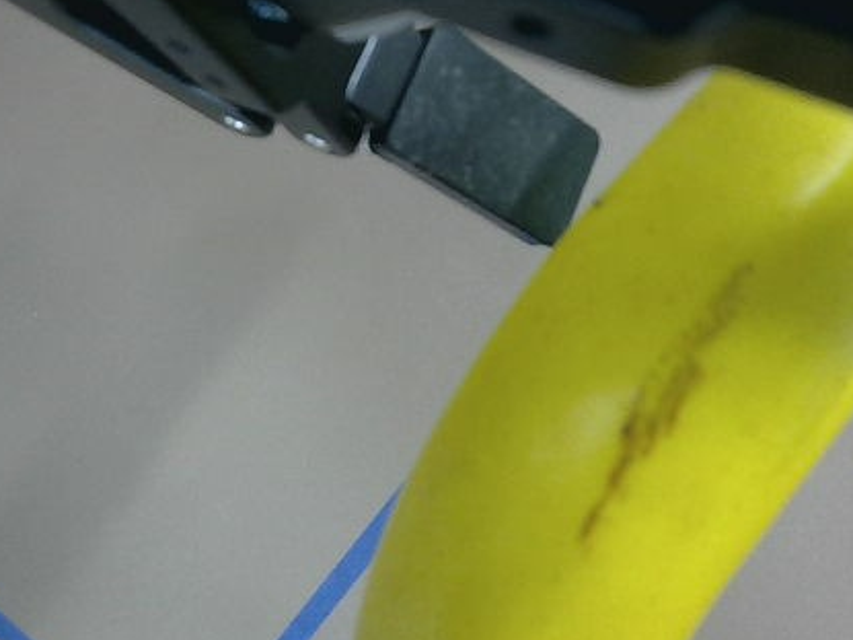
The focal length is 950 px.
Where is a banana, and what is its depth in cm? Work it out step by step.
Location: (697, 340)
Endpoints: (519, 304), (780, 507)
Size in the image = √((780 − 519)² + (507 − 304)²) = 331 px
Physical size ≈ 3.6 cm
Depth = focal length × physical size / size in the image = 950 × 3.6 / 331 = 10.3 cm
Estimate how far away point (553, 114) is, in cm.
16.1
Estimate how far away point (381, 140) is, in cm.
14.7
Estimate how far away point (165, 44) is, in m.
0.123
